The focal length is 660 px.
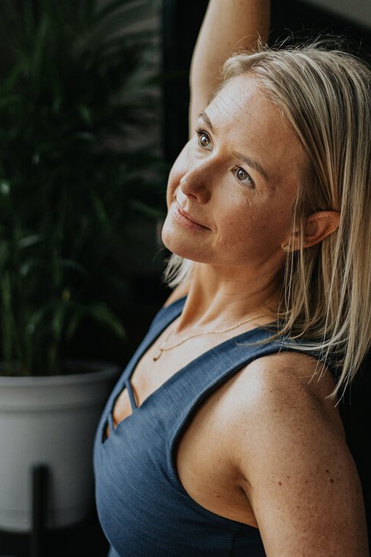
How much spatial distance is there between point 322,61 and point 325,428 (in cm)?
38

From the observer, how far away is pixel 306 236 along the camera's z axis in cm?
72

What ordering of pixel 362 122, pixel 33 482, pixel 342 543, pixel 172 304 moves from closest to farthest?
pixel 342 543 < pixel 362 122 < pixel 172 304 < pixel 33 482

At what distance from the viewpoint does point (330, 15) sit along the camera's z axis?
6.25ft

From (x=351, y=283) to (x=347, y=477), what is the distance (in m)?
0.22

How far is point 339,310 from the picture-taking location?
27.7 inches

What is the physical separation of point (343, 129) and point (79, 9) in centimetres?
149

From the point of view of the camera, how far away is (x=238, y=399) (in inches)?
24.7

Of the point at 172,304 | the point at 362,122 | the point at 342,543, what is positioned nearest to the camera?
the point at 342,543

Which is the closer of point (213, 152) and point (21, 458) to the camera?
point (213, 152)

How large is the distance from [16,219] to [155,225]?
67cm

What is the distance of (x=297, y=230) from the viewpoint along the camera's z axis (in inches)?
27.7

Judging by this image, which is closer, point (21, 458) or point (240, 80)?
point (240, 80)

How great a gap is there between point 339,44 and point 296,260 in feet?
1.02

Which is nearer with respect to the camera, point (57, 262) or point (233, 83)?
point (233, 83)

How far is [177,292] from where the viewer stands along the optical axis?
0.98m

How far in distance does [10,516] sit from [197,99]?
3.53ft

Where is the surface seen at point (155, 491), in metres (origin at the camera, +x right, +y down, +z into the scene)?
(-0.03, 0.22, 0.69)

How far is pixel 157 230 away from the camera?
213 centimetres

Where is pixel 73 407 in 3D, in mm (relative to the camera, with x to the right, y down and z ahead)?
(-253, 288, 1504)

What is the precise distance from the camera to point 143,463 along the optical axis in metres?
0.70

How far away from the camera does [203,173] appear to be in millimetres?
680

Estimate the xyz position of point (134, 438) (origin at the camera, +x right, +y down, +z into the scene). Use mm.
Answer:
(-56, 174, 731)
